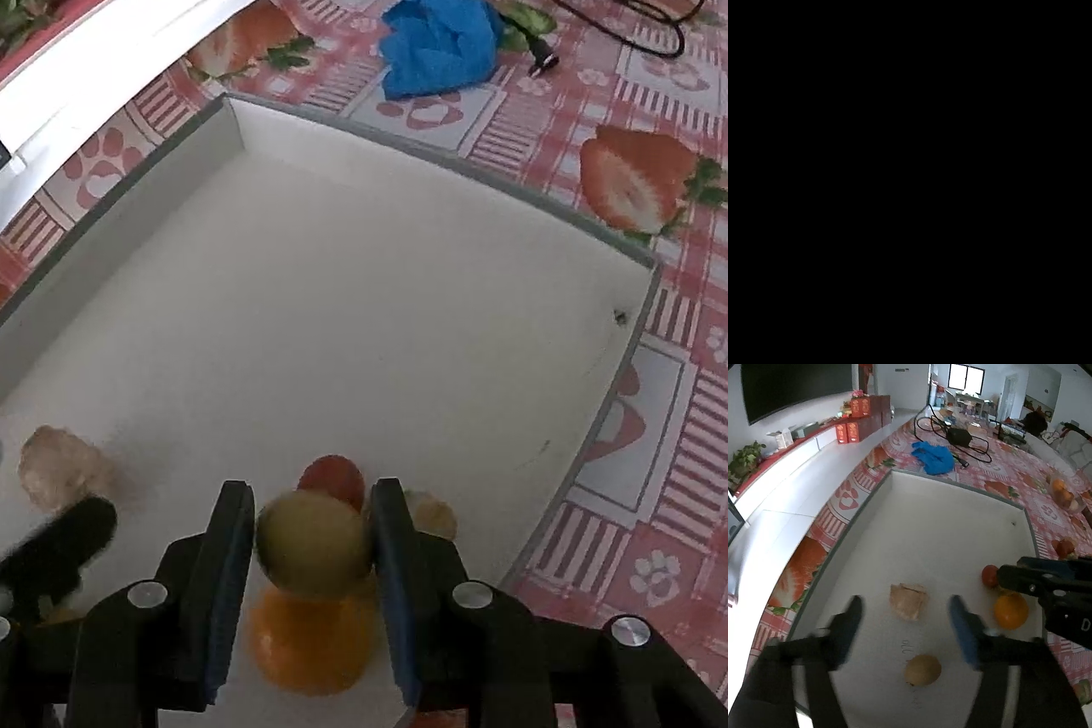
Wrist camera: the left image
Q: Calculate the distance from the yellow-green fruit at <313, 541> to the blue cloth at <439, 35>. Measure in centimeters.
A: 29.4cm
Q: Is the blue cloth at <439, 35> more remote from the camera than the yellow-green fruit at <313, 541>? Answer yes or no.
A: Yes
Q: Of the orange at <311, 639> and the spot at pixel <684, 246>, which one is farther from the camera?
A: The spot at pixel <684, 246>
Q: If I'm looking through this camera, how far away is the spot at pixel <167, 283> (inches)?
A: 8.5in
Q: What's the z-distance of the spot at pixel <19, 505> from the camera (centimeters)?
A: 17.4cm
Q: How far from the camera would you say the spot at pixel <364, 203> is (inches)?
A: 8.7in
